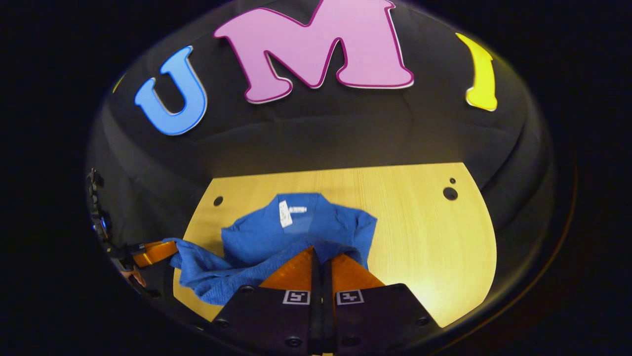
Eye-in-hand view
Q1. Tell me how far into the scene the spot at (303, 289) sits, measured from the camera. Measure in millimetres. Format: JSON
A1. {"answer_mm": 73}

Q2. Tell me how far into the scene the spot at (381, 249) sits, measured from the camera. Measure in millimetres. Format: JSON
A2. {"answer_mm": 332}

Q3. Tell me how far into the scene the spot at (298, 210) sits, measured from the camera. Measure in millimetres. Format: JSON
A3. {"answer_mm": 458}

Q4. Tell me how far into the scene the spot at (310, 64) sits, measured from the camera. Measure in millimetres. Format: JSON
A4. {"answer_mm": 207}

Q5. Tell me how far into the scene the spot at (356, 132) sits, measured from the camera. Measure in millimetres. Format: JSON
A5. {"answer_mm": 371}

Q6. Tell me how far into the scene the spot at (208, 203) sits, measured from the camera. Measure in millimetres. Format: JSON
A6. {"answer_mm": 578}

